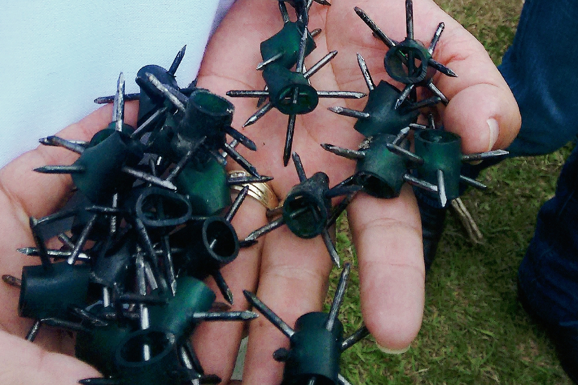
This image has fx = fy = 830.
the green rubber piece at pixel (106, 166) - width	16 millimeters.
the green rubber piece at pixel (106, 166) depth value	236 millimeters.
the gold ring camera depth	271 millimeters.
